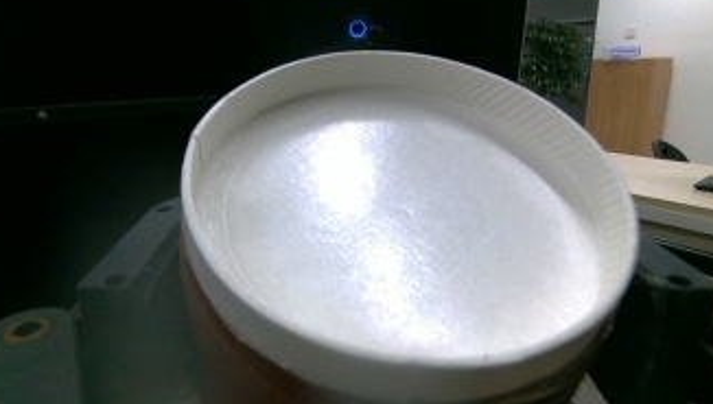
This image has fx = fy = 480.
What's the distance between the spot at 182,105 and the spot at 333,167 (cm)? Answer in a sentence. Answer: The actual distance between the spot at 182,105 and the spot at 333,167 is close to 123.5 cm.
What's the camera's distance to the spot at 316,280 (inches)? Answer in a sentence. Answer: The depth of the spot at 316,280 is 2.8 in.
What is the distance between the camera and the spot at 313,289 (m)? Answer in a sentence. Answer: From the lens, the spot at 313,289 is about 0.070 m away.
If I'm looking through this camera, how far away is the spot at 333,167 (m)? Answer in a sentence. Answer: The spot at 333,167 appears at a camera distance of 0.087 m.
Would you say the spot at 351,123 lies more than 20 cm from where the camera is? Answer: Nope
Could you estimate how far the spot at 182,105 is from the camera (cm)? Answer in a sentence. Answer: The range from the camera to the spot at 182,105 is 121.0 cm.
